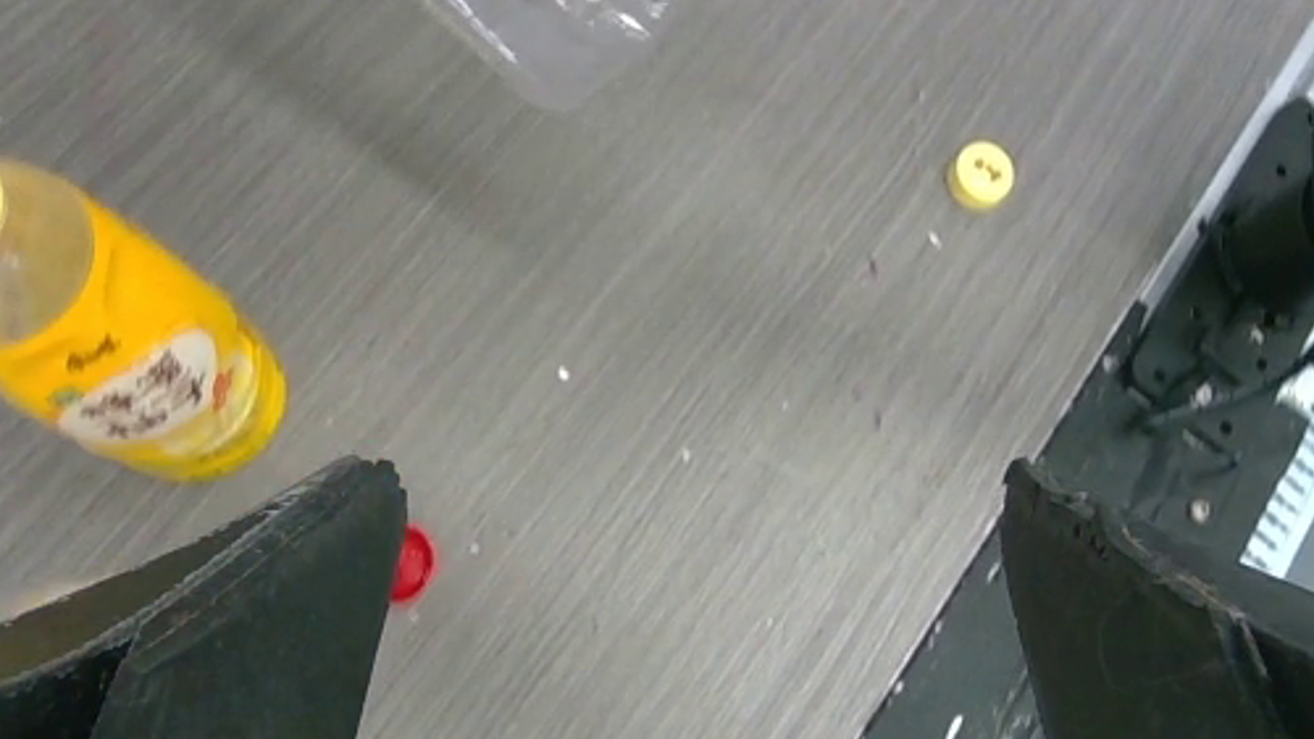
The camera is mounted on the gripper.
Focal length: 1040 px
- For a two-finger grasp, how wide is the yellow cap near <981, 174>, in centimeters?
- Somewhere near 3.5 centimeters.
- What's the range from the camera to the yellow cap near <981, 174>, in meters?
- Depth: 0.491 meters.
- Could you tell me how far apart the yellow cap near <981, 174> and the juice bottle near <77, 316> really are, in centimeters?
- Straight line: 37.8 centimeters.
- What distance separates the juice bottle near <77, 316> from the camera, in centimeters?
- Estimated at 25.0 centimeters.
